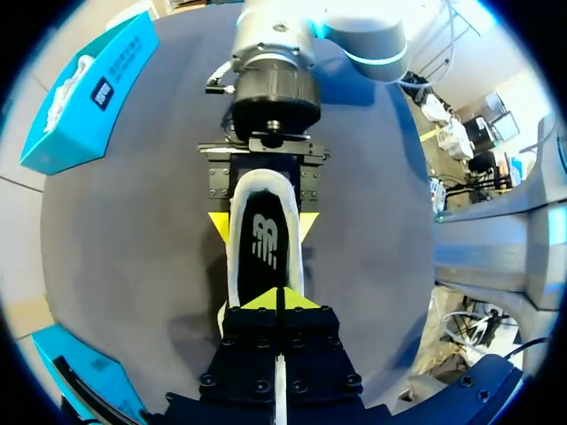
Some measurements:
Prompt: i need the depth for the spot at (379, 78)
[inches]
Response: 7.6 inches

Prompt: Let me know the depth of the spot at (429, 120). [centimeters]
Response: 135.6 centimeters

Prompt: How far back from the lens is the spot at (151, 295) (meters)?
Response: 0.211 meters

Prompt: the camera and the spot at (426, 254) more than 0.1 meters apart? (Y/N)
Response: Y

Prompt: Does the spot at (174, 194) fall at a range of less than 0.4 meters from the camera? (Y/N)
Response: Y

